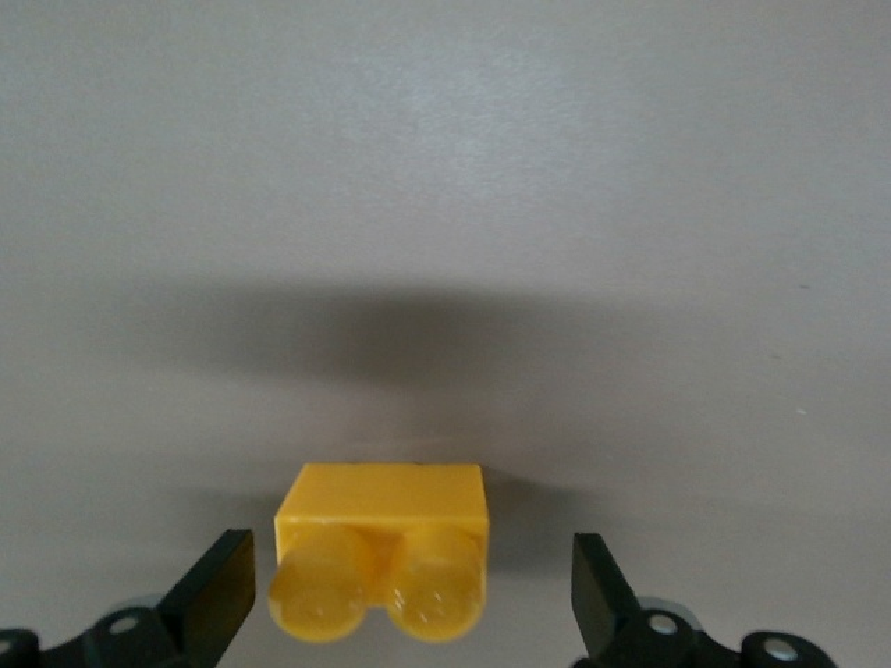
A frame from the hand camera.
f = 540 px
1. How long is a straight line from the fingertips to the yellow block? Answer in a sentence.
The yellow block lies roughly 0.5 in from the fingertips.
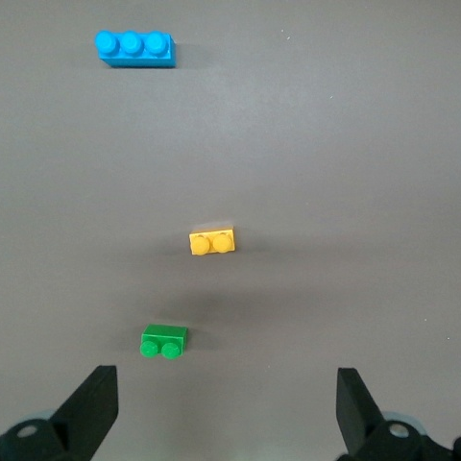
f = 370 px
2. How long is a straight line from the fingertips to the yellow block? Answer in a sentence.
The yellow block lies roughly 14.6 in from the fingertips.
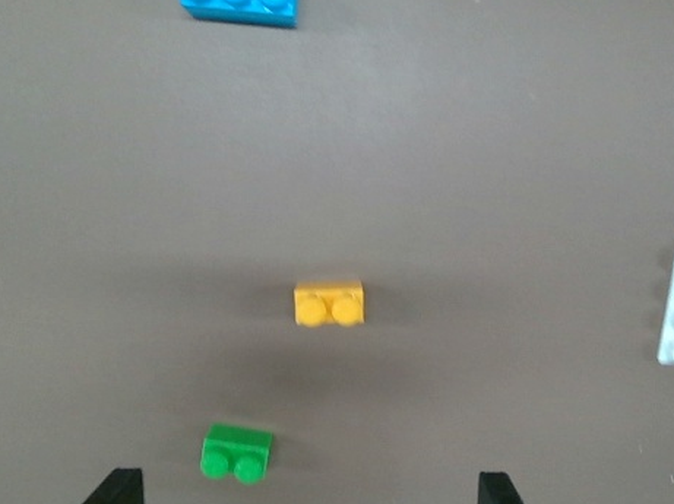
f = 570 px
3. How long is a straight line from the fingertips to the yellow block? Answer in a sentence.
The yellow block lies roughly 13.8 in from the fingertips.
